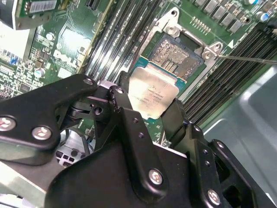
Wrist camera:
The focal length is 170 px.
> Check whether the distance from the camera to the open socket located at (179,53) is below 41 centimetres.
yep
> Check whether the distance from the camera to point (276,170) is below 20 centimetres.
yep
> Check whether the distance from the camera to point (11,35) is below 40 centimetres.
yep
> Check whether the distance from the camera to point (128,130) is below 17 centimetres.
yep
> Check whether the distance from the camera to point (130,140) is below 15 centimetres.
yep
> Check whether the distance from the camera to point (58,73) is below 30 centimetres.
yep
